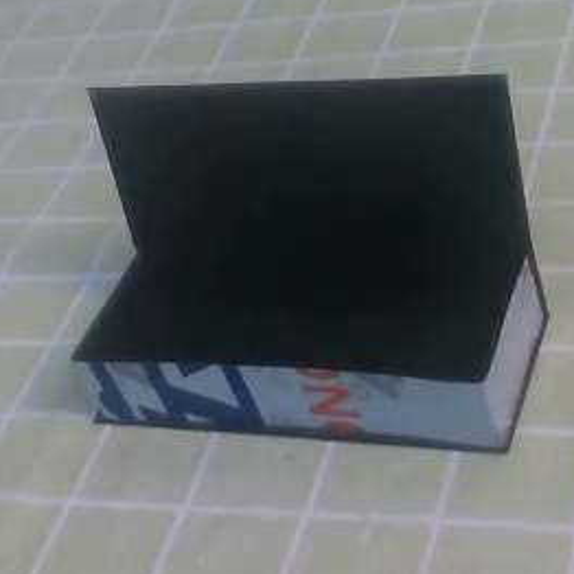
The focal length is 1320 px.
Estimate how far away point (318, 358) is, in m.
0.454
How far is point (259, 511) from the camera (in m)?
0.461
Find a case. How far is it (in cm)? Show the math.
Pixel: (312, 261)
Endpoints: (303, 433), (326, 82)
Apparent size = √((326 − 303)² + (433 − 82)²) = 352 px
Physical size ≈ 12.6 cm
Distance = focal length × physical size / apparent size = 1320 × 12.6 / 352 = 47.2 cm
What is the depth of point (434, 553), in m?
0.428
